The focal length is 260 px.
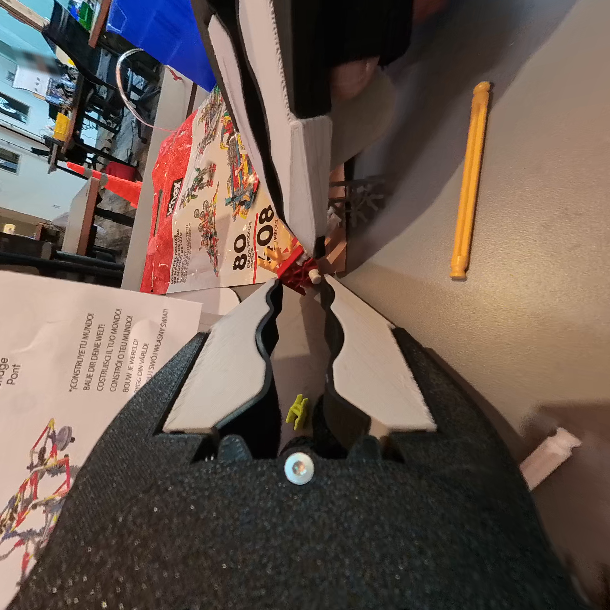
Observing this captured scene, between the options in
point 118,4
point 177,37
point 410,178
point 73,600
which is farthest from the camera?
point 177,37

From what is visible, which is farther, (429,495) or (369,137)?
(369,137)

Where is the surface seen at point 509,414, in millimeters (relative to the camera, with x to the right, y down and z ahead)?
(76, 41, 95)

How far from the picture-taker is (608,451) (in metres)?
0.08

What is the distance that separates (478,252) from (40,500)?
0.18m

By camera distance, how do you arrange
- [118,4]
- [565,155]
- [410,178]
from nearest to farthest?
1. [565,155]
2. [410,178]
3. [118,4]

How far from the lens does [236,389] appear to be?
72 millimetres

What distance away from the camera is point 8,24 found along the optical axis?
3852 millimetres

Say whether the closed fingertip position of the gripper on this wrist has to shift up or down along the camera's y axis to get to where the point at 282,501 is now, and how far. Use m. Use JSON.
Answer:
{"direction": "down", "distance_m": 0.051}

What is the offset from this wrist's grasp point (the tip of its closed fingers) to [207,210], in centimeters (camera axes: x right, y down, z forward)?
(-10.1, -8.2, 11.4)

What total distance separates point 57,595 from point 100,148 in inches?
241.05

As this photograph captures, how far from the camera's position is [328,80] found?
8.1cm

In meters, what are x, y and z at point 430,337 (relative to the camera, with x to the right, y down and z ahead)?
(0.057, 0.015, 0.116)

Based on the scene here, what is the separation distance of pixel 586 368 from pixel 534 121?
0.10 metres

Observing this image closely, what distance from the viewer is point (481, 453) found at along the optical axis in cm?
5.7

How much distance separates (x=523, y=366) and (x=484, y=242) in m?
0.05

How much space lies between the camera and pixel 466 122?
0.12m

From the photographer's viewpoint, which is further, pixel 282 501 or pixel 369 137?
pixel 369 137

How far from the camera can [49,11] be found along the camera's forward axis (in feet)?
12.39

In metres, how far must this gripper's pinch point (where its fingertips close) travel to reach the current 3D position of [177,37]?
0.29

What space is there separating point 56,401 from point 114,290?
48 millimetres

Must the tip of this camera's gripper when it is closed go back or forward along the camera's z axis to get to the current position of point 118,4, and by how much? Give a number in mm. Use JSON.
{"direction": "forward", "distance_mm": 73}

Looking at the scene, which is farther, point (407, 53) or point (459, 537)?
point (407, 53)

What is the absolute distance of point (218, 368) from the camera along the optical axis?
0.08 meters

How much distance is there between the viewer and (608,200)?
0.284 ft

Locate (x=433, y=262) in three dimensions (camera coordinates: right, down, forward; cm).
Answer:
(6.0, -2.0, 12.0)

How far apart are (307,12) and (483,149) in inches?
3.61
